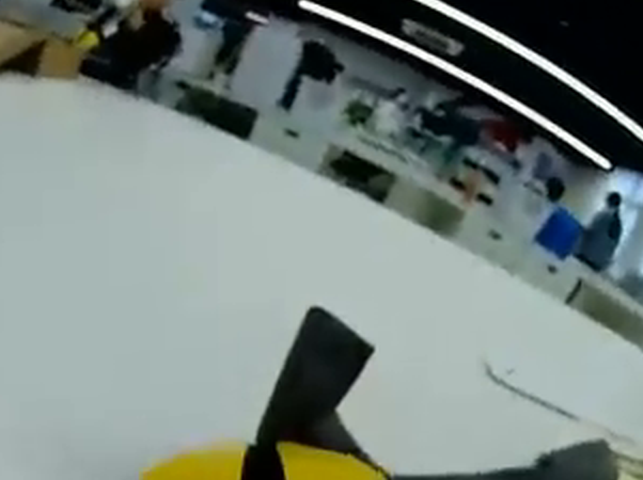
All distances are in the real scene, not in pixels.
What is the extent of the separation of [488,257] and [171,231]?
7.108 feet

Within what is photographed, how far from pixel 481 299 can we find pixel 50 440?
623 millimetres

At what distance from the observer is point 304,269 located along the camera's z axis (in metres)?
0.468

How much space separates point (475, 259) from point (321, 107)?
5.025ft

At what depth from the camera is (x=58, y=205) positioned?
14.39 inches

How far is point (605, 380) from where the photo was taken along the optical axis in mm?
582

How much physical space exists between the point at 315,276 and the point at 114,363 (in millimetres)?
261

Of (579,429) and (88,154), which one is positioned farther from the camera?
(88,154)

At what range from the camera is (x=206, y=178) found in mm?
619

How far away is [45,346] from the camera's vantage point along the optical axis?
0.216 m

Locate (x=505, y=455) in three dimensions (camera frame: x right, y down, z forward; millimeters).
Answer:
(145, 161, 298)

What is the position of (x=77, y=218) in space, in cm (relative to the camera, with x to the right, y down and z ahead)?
(-21.6, -2.1, 36.2)

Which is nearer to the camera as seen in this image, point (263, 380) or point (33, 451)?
point (33, 451)

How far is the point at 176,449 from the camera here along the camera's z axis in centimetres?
19.8

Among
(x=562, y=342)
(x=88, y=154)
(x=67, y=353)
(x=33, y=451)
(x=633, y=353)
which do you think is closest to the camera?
(x=33, y=451)

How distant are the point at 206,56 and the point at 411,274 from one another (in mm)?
2232

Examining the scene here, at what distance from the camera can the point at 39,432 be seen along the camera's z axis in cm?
16.3

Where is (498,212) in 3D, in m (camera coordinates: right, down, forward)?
(0.994, -0.157, 2.395)

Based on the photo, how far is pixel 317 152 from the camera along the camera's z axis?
2308 millimetres

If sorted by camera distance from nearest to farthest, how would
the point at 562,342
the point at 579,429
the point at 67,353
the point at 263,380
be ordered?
1. the point at 67,353
2. the point at 263,380
3. the point at 579,429
4. the point at 562,342

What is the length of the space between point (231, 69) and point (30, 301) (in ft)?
7.769

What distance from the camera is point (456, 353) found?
0.437m

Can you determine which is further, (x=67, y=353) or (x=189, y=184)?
(x=189, y=184)
